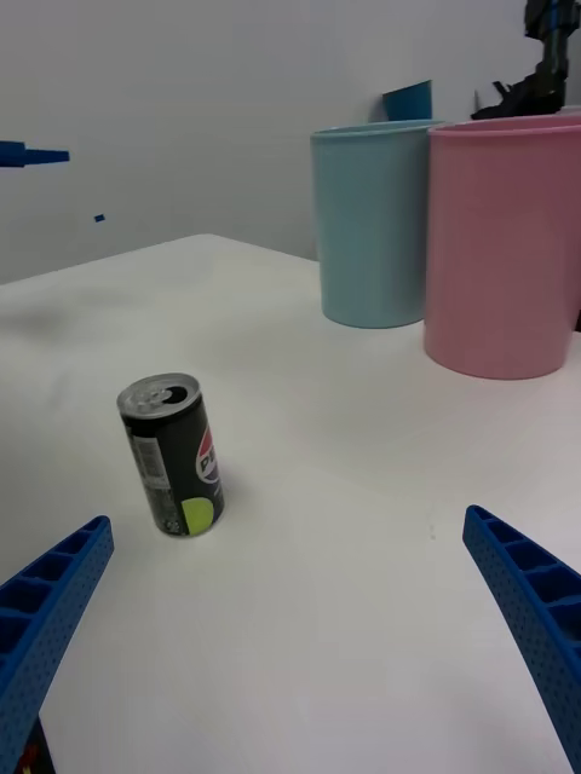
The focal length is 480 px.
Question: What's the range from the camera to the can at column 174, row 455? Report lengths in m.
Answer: 0.294 metres

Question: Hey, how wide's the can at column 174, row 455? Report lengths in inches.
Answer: 2.0 inches

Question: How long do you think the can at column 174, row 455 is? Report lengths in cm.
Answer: 11.4 centimetres

